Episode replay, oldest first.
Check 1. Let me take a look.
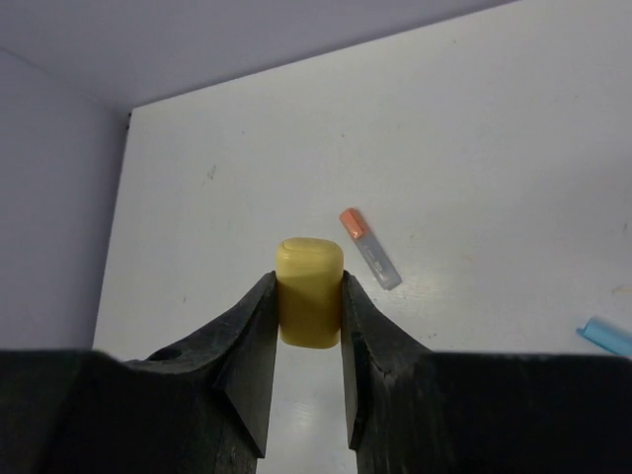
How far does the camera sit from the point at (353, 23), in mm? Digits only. 536
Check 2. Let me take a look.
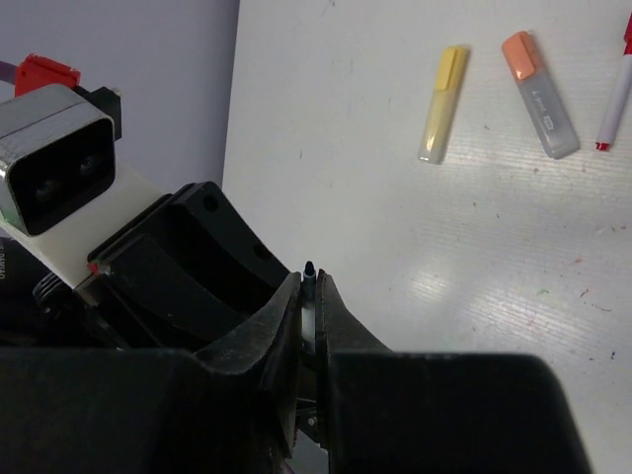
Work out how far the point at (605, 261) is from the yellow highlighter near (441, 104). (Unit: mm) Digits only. 210
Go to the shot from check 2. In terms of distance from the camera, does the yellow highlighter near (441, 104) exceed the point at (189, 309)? yes
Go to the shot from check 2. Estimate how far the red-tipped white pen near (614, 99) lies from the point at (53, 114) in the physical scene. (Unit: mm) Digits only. 372
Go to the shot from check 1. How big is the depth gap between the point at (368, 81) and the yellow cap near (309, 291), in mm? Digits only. 422
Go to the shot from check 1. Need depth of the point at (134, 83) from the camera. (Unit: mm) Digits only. 720
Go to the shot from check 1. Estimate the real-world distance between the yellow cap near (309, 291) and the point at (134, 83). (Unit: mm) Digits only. 747
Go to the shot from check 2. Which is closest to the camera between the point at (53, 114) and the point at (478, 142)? point at (53, 114)
